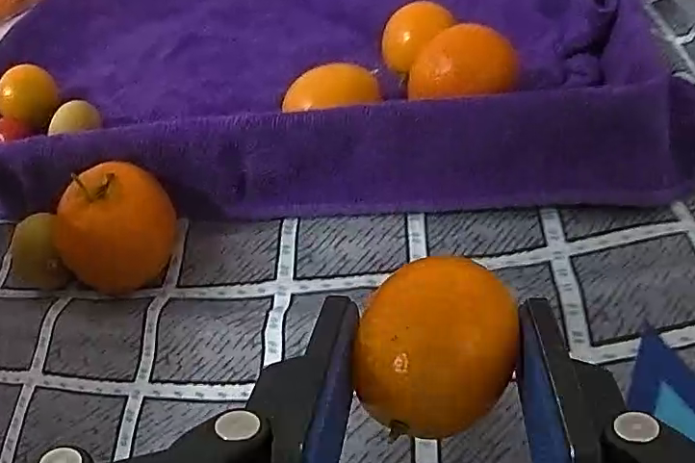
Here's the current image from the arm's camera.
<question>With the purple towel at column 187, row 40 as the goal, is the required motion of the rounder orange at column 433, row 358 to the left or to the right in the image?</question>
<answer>left</answer>
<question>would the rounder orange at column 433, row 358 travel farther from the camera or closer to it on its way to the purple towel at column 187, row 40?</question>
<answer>farther</answer>
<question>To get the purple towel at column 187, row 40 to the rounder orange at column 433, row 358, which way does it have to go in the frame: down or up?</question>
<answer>down</answer>
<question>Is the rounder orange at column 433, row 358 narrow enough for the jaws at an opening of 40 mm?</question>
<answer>Yes</answer>
